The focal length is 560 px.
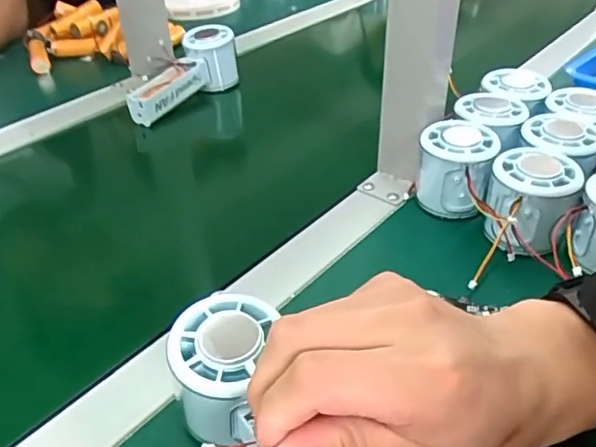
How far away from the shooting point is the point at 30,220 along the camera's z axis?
84.9 centimetres

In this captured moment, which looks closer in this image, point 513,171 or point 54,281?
point 513,171

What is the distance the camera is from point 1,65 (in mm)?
703

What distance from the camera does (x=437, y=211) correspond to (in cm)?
43.2

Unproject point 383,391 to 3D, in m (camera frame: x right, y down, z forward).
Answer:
(0.029, 0.056, 0.186)

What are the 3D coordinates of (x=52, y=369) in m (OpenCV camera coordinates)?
(-0.417, 0.248, 0.944)

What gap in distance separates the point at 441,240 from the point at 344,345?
233mm

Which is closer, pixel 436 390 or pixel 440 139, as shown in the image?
pixel 436 390

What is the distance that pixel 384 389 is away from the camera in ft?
0.612

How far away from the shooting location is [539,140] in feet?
1.347

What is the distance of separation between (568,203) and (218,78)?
399mm

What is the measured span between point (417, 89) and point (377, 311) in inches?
10.86

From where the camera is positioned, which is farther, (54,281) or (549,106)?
(54,281)

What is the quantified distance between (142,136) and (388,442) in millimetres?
453

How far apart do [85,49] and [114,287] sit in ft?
1.407

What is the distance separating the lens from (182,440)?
28.3 cm

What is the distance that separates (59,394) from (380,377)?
0.924 m

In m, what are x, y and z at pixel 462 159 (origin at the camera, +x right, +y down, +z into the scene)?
(0.116, -0.046, 0.393)

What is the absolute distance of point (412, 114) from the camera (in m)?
0.456

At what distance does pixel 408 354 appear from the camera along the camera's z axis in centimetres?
19.2

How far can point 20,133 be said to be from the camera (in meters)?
0.543

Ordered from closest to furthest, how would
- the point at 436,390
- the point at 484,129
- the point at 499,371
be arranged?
the point at 436,390
the point at 499,371
the point at 484,129

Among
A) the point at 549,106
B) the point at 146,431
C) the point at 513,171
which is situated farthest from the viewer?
the point at 549,106
